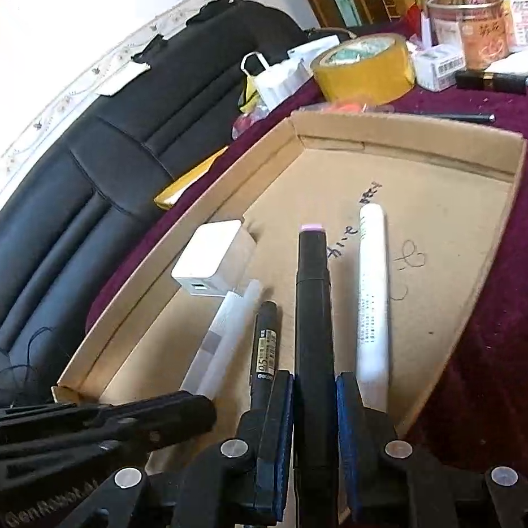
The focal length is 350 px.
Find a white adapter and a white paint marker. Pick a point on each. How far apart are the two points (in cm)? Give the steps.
White adapter: pixel (217, 254), depth ~ 22.3 cm
White paint marker: pixel (371, 373), depth ~ 15.0 cm
Gap in the image plane ~ 10.8 cm
Depth gap = 22.3 - 15.0 = 7.3 cm
Distance = sqrt(gap in the image plane**2 + depth gap**2) = sqrt(10.8**2 + 7.3**2) = 13.0 cm
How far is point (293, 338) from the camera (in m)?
0.19
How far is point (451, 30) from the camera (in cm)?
25.6
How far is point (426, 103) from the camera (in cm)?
28.7
